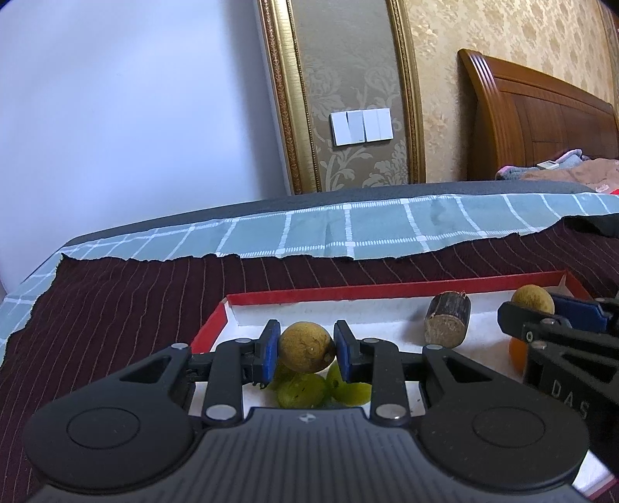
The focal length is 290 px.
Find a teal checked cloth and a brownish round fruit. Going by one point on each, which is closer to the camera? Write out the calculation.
Teal checked cloth: at (387, 228), depth ≈ 38.0 cm
Brownish round fruit: at (306, 348), depth ≈ 13.1 cm
Comparison: 13.1 < 38.0
Answer: brownish round fruit
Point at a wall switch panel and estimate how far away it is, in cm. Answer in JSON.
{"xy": [362, 127], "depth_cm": 70.6}
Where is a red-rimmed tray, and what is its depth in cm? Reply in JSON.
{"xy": [387, 289], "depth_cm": 22.0}
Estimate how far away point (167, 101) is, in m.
0.650
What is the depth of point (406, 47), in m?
0.616
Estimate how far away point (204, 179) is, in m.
0.779
